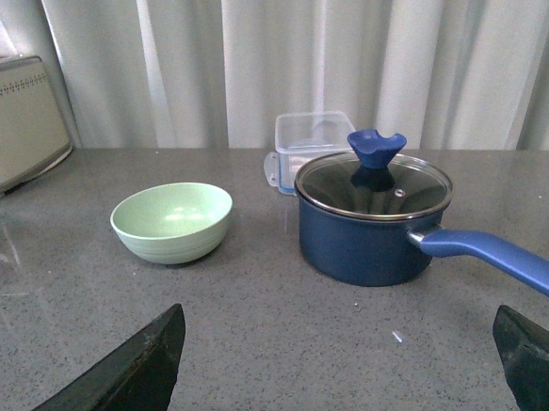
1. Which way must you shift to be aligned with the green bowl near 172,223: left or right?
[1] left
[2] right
1
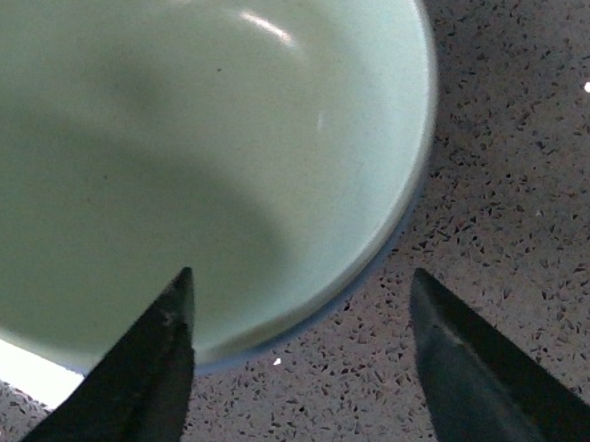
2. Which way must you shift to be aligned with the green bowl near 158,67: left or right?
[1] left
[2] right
1
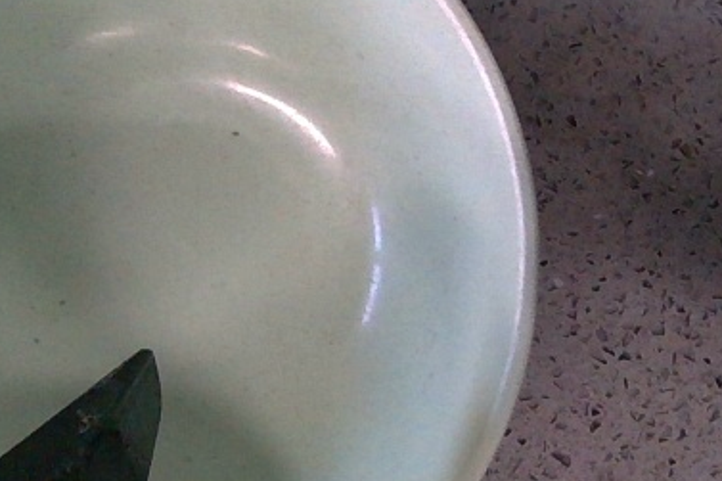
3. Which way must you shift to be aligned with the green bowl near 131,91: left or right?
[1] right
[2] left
2
